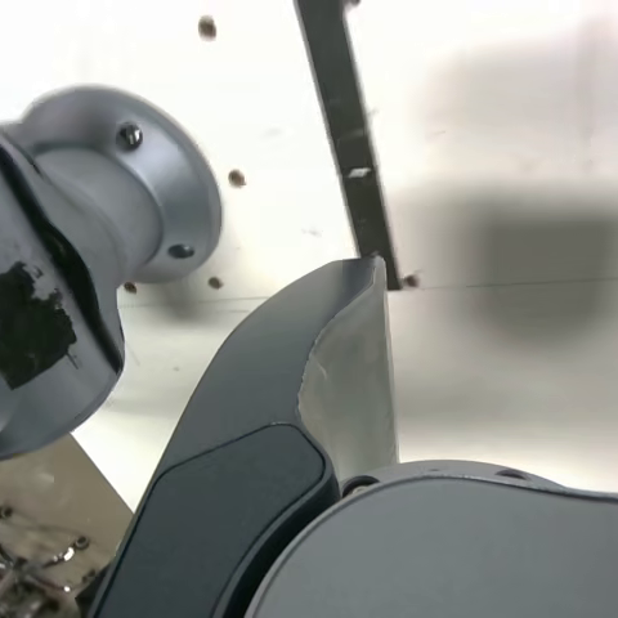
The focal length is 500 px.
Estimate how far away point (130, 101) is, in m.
0.229
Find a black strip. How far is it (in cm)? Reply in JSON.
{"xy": [330, 58], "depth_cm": 21.0}
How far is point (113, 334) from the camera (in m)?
0.217
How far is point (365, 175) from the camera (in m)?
0.239
